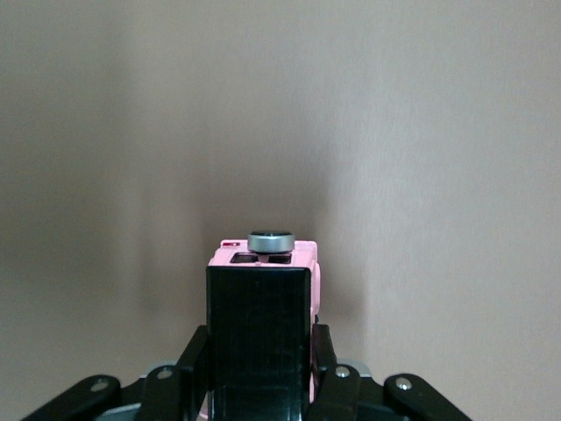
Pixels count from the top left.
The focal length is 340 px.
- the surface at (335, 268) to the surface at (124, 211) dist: 118 millimetres
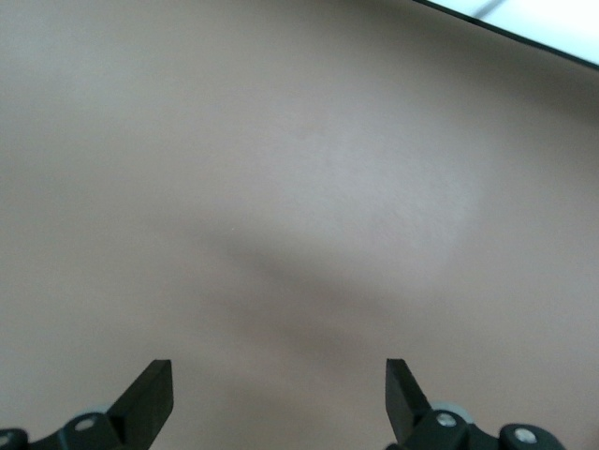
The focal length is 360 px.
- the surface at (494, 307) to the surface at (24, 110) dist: 691 millimetres
